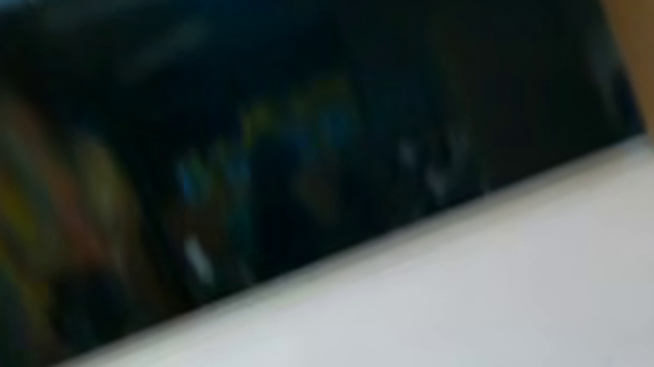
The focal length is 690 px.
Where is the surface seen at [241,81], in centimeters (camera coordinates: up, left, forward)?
(13.1, 10.6, 94.6)

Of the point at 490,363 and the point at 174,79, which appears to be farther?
the point at 174,79

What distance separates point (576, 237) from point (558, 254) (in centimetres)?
3.6

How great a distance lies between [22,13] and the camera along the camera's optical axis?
948 mm

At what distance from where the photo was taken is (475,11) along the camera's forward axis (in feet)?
3.126

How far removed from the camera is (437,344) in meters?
0.878

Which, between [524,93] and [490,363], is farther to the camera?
[524,93]

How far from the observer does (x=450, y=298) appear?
2.890ft

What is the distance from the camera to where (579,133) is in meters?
0.944

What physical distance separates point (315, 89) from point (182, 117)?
174 mm

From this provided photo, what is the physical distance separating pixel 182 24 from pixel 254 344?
0.423 meters

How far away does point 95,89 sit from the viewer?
3.092 ft

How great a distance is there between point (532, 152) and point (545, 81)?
10.3 cm

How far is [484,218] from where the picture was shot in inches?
35.00

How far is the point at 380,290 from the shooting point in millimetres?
877

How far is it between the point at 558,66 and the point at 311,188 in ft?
1.269

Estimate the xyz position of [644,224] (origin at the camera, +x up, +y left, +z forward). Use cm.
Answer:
(-5.5, -44.2, 89.7)

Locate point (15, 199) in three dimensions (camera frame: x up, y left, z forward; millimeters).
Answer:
(-23, 379, 929)

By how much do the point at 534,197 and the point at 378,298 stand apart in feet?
0.820

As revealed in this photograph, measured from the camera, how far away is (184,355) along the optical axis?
0.864 m
